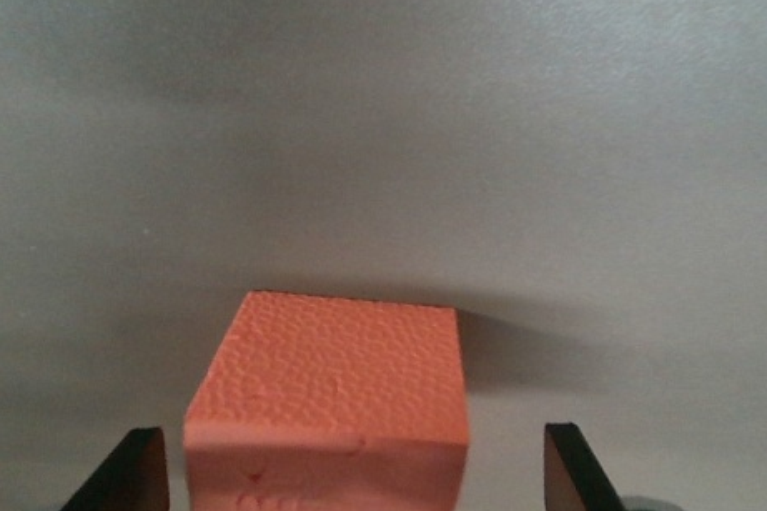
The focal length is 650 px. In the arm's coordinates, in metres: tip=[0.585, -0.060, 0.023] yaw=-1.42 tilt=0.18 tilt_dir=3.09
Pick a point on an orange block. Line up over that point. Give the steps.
Orange block: pixel (331, 450)
Where the gripper would land: (357, 443)
Gap right in the image ≈ -0.002 m
Gap up in the image ≈ 0.021 m
Image right, in the arm's axes = (cos(yaw), sin(yaw)) = (cos(-1.42), sin(-1.42)) = (0.150, -0.989)
Image up, in the arm's axes = (-sin(yaw), cos(yaw)) = (0.989, 0.150)
Move = gap right * image right + gap up * image up = -0.002 * (0.150, -0.989) + 0.021 * (0.989, 0.150) = (0.020, 0.005) m
Target = tip + move = (0.585, -0.060) + (0.020, 0.005) = (0.605, -0.055) m
Distance to move = sqrt(0.020^2 + 0.005^2) = 0.021 m
Lined up to begin with (within 0.02 m)? 0.021 >= 0.02, so no
